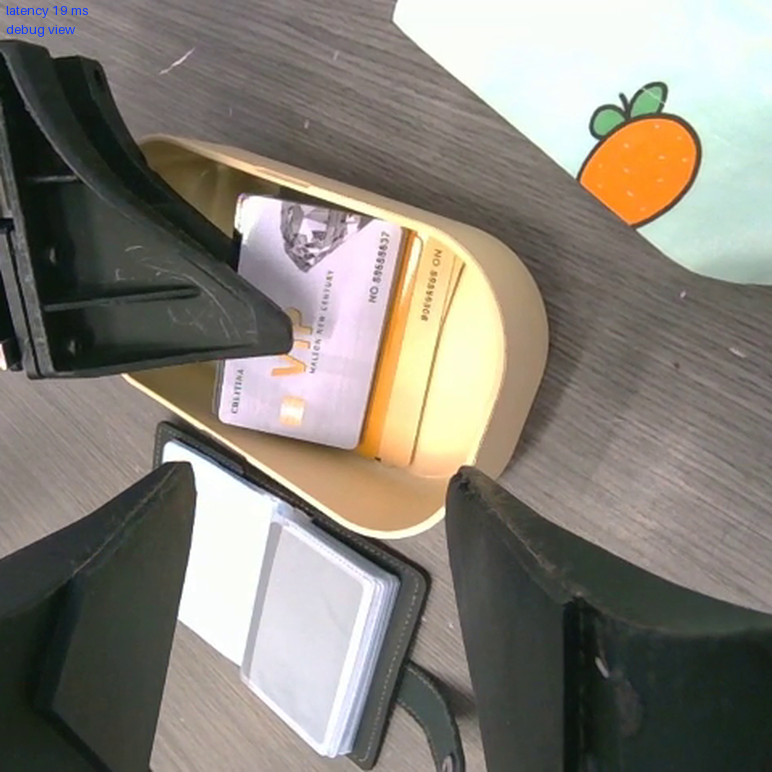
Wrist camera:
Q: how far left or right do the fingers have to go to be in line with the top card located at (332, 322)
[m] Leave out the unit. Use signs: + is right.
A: +0.004
